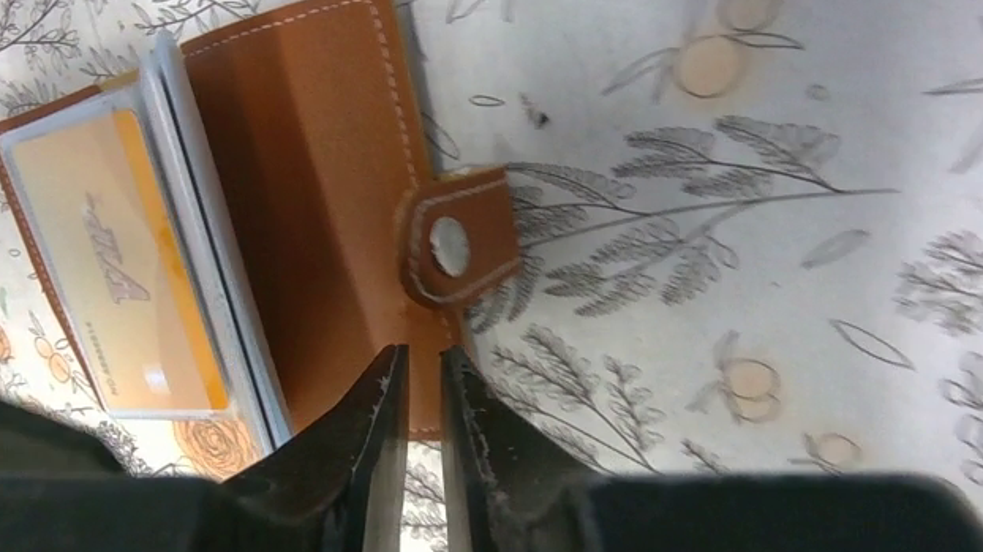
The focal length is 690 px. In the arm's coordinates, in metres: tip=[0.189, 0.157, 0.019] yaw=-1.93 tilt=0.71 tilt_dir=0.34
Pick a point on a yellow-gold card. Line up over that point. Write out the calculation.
Yellow-gold card: pixel (92, 196)
Spot straight below the gripper: (433, 351)
Gap right in the picture ≈ -0.085 m
Gap up in the picture ≈ 0.030 m
Picture right, in the arm's axes = (cos(yaw), sin(yaw)) = (cos(-1.93), sin(-1.93)) = (-0.352, -0.936)
Picture up, in the arm's axes = (-sin(yaw), cos(yaw)) = (0.936, -0.352)
Move = gap right × picture right + gap up × picture up = -0.085 × (-0.352, -0.936) + 0.030 × (0.936, -0.352) = (0.058, 0.069) m
Target = tip + move = (0.189, 0.157) + (0.058, 0.069) = (0.247, 0.226) m
Distance to move = √(0.058² + 0.069²) = 0.090 m
Lined up already (within 0.02 m)? 0.090 ≥ 0.02, so no
